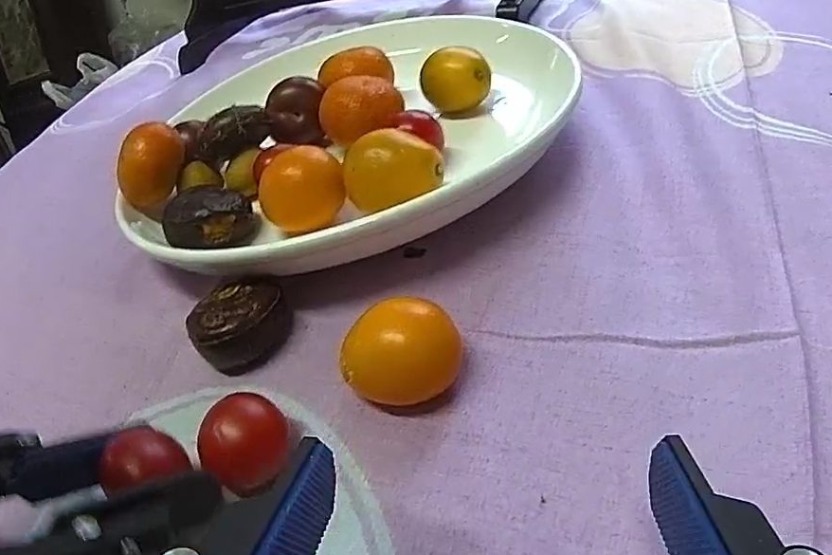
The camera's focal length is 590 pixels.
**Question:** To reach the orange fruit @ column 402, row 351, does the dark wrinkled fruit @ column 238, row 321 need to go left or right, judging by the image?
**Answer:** right

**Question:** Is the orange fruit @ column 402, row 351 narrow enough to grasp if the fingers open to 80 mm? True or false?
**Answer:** true

